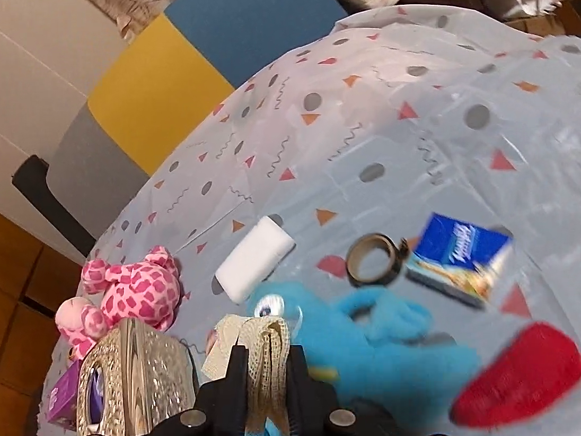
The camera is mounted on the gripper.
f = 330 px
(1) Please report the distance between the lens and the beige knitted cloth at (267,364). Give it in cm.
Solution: 11.4cm.
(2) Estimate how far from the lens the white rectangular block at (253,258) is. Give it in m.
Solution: 0.355m.
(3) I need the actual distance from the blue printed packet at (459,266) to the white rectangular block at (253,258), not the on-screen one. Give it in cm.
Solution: 21.6cm.
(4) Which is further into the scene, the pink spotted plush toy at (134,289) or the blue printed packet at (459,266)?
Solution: The pink spotted plush toy.
